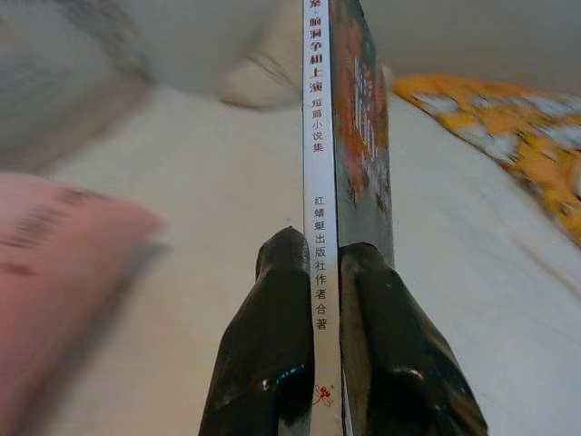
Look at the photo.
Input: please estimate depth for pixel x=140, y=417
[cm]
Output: 26.9 cm
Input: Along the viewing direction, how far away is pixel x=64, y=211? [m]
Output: 0.307 m
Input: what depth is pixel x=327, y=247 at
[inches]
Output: 3.6 in
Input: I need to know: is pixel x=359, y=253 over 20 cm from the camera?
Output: nope
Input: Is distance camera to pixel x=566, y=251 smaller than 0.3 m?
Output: nope
